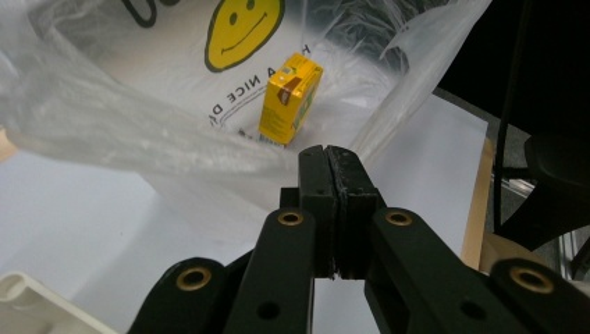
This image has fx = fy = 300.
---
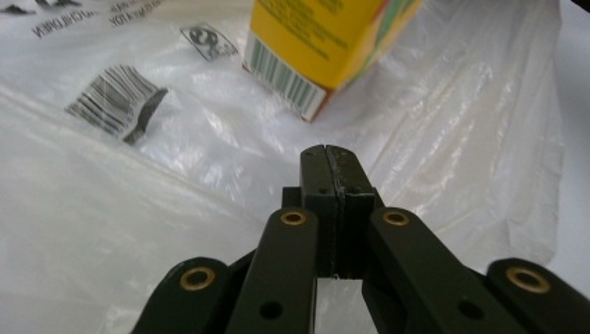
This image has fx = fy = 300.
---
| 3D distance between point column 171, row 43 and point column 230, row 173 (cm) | 6 |
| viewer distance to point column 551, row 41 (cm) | 21 |
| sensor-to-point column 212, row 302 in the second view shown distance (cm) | 5 |
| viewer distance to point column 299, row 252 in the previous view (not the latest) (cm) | 6 |
